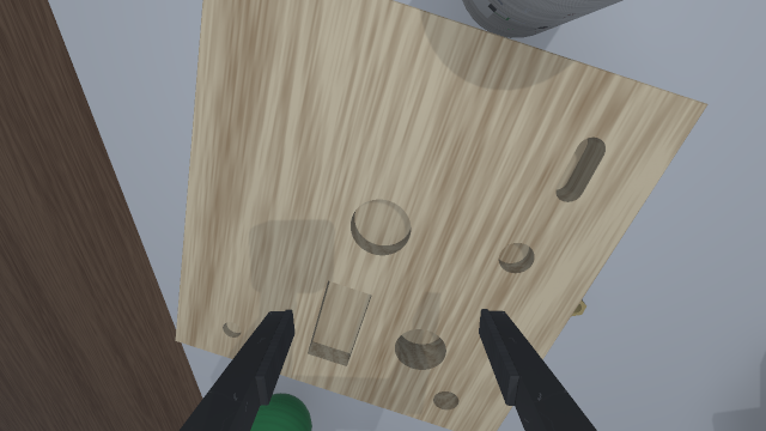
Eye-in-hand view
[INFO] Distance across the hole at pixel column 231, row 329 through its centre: 0.011 m
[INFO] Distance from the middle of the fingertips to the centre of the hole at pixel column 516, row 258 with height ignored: 0.057 m
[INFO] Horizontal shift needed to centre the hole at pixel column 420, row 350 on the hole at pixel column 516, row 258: 0.076 m
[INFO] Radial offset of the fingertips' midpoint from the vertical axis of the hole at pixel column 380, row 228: 0.012 m
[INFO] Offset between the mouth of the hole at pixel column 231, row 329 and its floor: 0.004 m
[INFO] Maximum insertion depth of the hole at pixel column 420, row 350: 0.021 m
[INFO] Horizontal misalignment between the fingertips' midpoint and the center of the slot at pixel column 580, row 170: 0.087 m
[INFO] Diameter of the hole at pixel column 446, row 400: 0.015 m
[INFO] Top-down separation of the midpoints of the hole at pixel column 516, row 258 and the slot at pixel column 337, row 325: 0.103 m
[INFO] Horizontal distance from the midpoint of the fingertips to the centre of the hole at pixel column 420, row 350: 0.068 m
